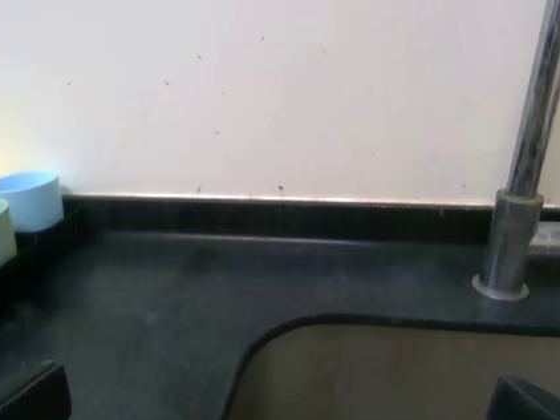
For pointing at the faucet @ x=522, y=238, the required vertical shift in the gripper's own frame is down.
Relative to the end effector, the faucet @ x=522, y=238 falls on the right.
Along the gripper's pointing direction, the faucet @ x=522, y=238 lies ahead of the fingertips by 27.4 centimeters.
